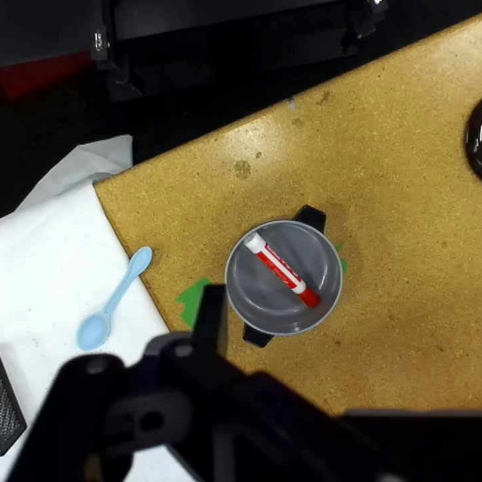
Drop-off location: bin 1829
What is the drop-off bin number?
Bin 1829

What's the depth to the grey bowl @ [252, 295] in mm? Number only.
573

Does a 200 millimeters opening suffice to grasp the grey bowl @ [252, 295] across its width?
Yes.

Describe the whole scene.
A tan, speckled surface holds a round grey pot with black handles and a red-and-white marker inside it. To the left, a light blue spoon rests on a white cloth. Dark, blurry robot parts fill the bottom of the view, and the area beyond the table is dark.

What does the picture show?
A red-and-white marker lies in a grey pot on a tan tabletop, with a light blue spoon on a white cloth nearby.

